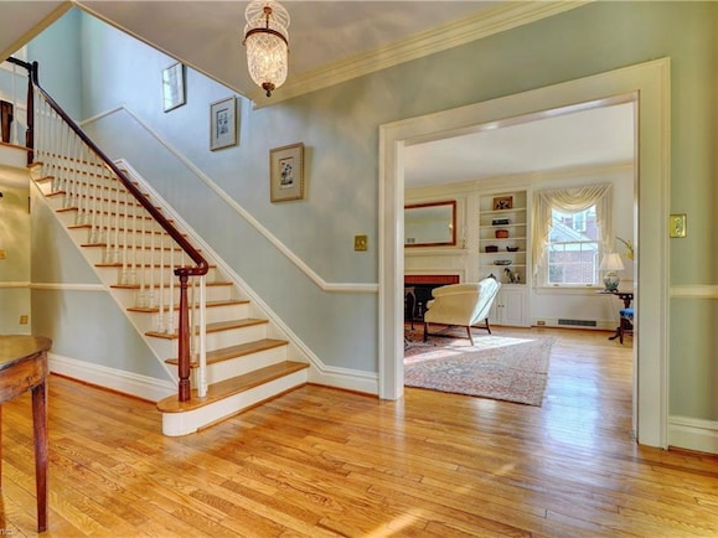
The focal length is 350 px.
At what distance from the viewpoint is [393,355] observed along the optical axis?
2611mm

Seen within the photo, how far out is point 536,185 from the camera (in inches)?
229

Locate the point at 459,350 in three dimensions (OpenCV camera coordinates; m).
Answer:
(1.20, 0.97, 4.11)

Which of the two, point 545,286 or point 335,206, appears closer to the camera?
point 335,206

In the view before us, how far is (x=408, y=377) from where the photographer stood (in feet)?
10.2

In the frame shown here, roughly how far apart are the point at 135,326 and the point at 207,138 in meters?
2.10

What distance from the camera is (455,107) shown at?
2.36 m

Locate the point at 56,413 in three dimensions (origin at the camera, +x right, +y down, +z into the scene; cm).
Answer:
(-210, 100, 244)

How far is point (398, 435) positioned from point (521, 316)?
4.62 metres

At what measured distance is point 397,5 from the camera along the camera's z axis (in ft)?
7.07

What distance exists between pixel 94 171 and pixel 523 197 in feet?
20.8

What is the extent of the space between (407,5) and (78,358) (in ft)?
12.8

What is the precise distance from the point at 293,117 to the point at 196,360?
2165mm

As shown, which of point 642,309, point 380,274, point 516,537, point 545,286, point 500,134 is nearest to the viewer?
point 516,537

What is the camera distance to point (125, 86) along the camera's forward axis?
4743mm

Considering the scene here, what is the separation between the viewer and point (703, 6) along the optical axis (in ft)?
5.69

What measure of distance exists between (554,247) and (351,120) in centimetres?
456

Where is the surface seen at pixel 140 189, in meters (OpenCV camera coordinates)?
(-2.77, -1.02, 4.46)

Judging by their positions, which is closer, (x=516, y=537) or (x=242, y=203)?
(x=516, y=537)

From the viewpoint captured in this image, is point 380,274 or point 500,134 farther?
point 500,134

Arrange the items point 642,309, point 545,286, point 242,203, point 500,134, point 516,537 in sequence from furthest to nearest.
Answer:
point 545,286 → point 500,134 → point 242,203 → point 642,309 → point 516,537

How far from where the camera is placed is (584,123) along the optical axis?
12.4 feet

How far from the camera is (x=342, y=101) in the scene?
2827mm
